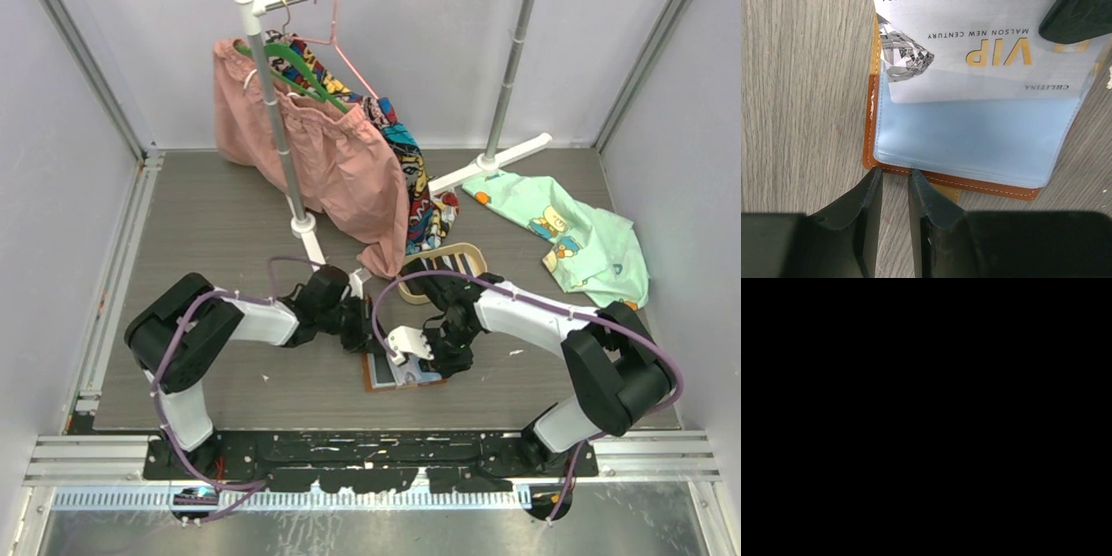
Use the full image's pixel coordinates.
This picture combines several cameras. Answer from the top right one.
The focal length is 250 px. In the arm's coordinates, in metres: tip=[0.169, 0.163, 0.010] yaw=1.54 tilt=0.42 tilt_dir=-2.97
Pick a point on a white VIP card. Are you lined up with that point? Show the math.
White VIP card: at (969, 64)
Spot straight below the gripper: (893, 172)
Gap right in the image: about 0.036 m
Gap up in the image: about 0.064 m
Image right, in the arm's axes = (cos(yaw), sin(yaw)) = (cos(1.54), sin(1.54)) = (0.031, 1.000)
Image up, in the arm's axes = (-sin(yaw), cos(yaw)) = (-1.000, 0.031)
Move = gap right * image right + gap up * image up = 0.036 * (0.031, 1.000) + 0.064 * (-1.000, 0.031) = (-0.063, 0.038) m
Target = tip + move = (0.169, 0.163) + (-0.063, 0.038) = (0.106, 0.201) m
Distance to move = sqrt((-0.063)^2 + 0.038^2) = 0.074 m
Lined up (within 0.02 m)? 0.074 >= 0.02, so no
